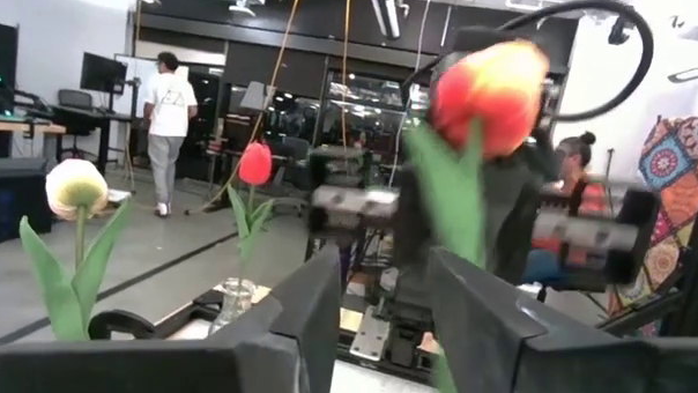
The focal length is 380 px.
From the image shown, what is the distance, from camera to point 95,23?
4585 mm

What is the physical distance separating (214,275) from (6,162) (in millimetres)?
1841

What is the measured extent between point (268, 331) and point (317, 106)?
15.925 ft

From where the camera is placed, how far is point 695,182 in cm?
237.5

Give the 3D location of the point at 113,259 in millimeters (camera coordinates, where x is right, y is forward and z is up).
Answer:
(-1768, 2791, -474)

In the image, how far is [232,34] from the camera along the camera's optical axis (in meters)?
4.793

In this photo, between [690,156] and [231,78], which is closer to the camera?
[690,156]

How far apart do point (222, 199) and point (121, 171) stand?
1594mm

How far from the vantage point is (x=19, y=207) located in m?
2.758

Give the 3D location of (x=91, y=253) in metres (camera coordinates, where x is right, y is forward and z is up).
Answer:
(-0.174, 0.251, -0.039)

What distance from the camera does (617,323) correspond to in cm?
51.6

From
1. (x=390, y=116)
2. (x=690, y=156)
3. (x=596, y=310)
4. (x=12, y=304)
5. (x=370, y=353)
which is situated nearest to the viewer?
(x=370, y=353)

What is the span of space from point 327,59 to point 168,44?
217.7cm

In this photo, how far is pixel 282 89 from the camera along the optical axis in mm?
4818

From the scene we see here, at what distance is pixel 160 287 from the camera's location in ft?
8.222

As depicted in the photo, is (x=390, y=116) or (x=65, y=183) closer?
(x=65, y=183)

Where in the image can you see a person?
(168, 117)

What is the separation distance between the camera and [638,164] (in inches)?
116.13
